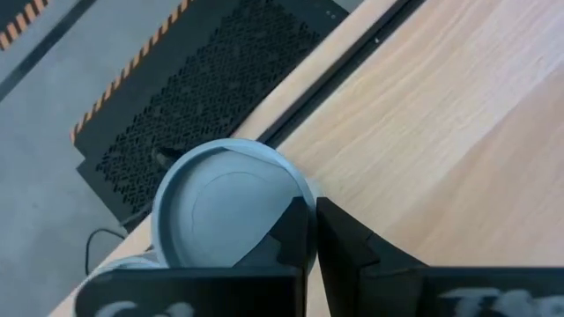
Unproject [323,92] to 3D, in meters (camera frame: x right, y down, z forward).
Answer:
(0.029, -0.051, 0.213)

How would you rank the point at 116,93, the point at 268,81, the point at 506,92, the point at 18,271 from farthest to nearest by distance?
the point at 18,271
the point at 116,93
the point at 268,81
the point at 506,92

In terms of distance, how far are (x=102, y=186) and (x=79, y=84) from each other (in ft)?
3.403

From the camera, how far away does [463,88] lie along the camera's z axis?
176mm

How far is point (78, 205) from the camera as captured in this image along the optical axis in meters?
1.253

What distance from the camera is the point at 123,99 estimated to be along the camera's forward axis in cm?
114.7

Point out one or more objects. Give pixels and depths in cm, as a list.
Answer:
- pale-top can (225, 211): 11.7 cm

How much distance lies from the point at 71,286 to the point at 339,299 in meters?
1.551

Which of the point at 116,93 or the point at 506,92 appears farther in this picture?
the point at 116,93

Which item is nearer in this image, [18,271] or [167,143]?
[167,143]

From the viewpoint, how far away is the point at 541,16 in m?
0.173

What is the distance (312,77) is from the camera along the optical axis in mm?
229

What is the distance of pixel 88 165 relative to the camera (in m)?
0.587

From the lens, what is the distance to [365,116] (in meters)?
0.184

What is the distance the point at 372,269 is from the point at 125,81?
52.39 inches

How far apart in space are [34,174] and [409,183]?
1682mm

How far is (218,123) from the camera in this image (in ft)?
1.782

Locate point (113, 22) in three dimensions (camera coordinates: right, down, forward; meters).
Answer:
(-0.807, -0.654, 1.328)
